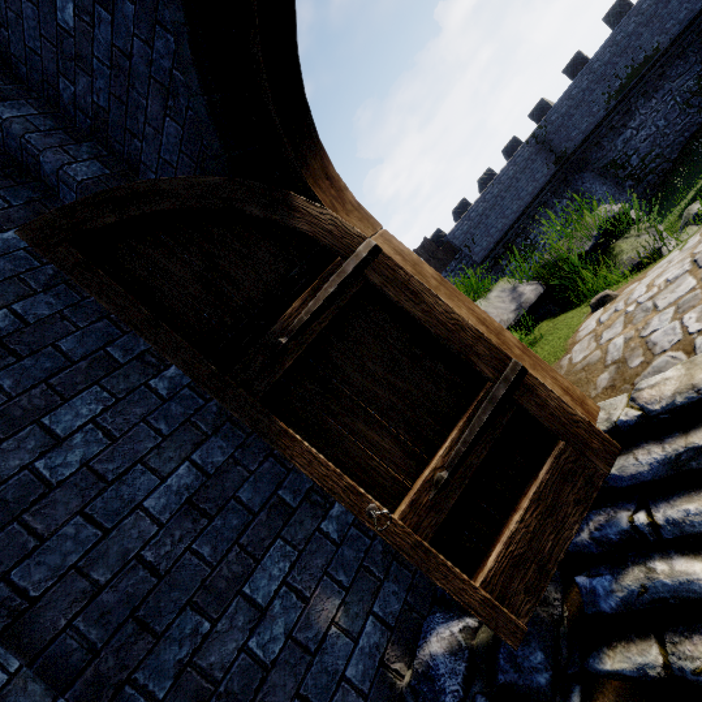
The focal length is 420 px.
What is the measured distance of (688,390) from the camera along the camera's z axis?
2.47 metres

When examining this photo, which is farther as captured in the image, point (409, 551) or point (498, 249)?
point (498, 249)

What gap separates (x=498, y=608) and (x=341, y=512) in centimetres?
114

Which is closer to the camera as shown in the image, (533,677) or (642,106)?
(533,677)

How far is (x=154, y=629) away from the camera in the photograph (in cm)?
216

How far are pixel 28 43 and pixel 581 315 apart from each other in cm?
621

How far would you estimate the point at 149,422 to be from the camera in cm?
272

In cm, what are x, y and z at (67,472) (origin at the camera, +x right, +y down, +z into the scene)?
(-155, 66, 238)

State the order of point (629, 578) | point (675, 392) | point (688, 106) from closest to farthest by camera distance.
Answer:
point (629, 578)
point (675, 392)
point (688, 106)

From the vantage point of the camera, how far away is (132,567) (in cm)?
227

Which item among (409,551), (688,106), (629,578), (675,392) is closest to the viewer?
(409,551)

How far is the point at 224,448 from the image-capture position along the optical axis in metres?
2.84

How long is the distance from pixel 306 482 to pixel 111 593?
1.22 metres

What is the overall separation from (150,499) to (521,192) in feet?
88.1

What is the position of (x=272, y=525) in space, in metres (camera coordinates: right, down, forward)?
(-0.49, 1.11, 2.69)

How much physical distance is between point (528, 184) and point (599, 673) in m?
26.7

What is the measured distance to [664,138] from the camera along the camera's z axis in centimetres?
2193

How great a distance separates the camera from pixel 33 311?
9.20 ft

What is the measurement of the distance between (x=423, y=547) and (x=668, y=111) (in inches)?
1135

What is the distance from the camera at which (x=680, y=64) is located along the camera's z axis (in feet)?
66.1

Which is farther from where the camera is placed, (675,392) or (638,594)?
(675,392)

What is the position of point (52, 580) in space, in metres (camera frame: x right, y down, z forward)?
(-1.43, 1.11, 2.10)

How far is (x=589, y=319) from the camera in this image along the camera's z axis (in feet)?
15.8
